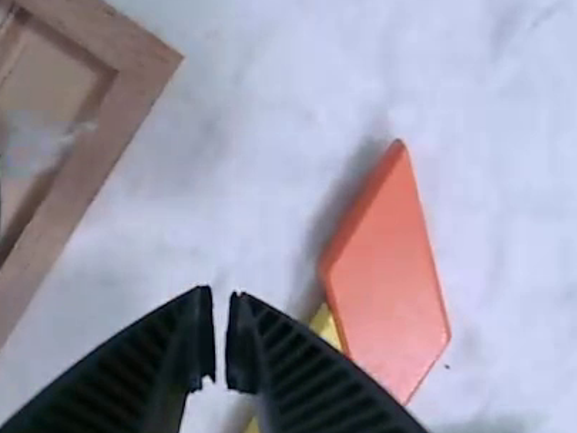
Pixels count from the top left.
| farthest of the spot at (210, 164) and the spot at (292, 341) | the spot at (210, 164) |
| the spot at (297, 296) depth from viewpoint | 15.4 centimetres |
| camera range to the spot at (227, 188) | 14.7 centimetres |
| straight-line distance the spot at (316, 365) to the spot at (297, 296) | 5.0 centimetres |
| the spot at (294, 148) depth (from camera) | 14.6 centimetres |
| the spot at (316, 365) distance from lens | 10.5 centimetres |
